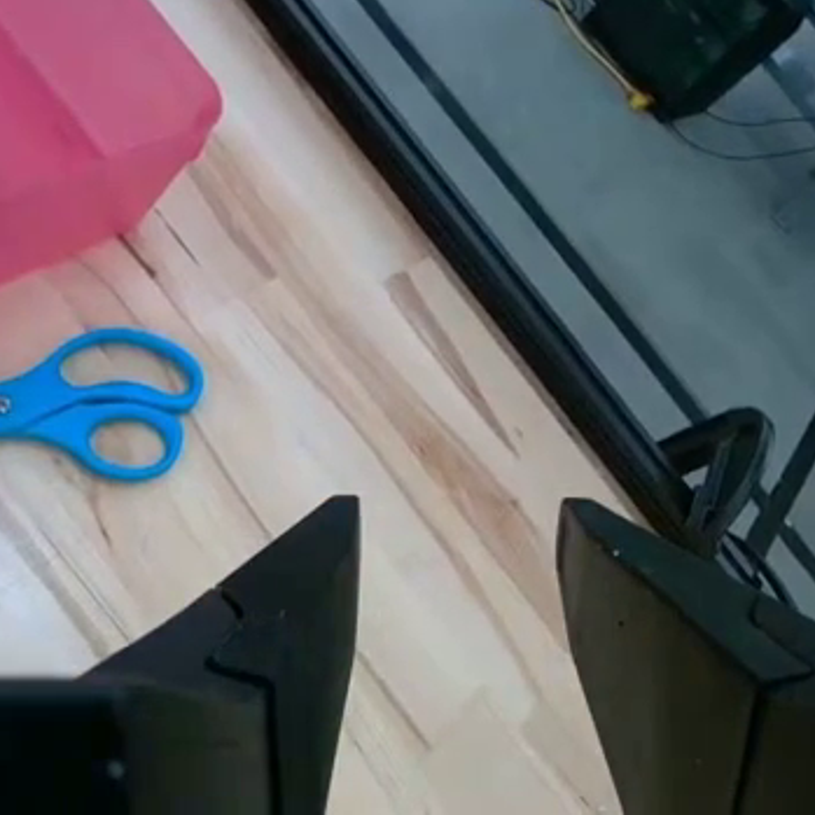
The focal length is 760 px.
Question: How far is the blue-handled scissors located at (x=33, y=407) from the end of the gripper fingers, in cm? Roughly is fine. Format: JSON
Answer: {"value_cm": 19}

